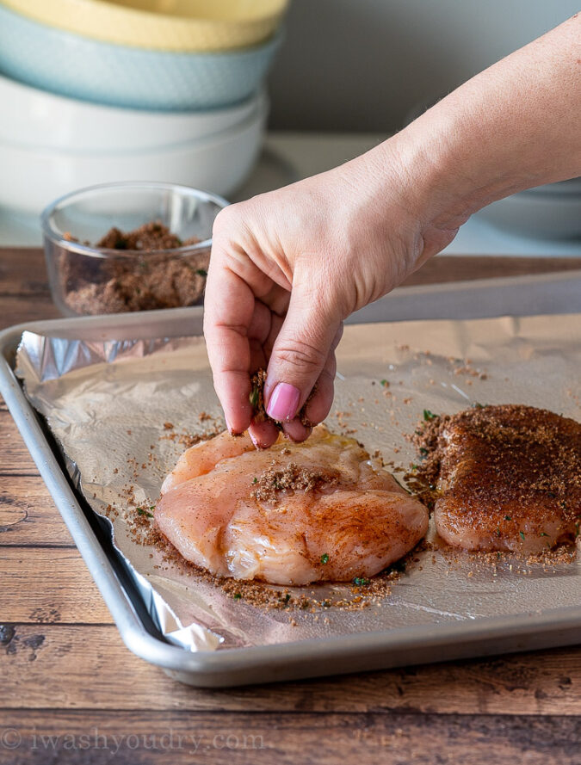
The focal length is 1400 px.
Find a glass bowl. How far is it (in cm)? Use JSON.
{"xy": [120, 263], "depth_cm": 96.4}
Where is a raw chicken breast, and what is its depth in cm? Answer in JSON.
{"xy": [288, 510], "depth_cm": 76.3}
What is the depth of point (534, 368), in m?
0.933
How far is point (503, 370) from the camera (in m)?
0.932
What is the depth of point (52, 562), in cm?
76.0
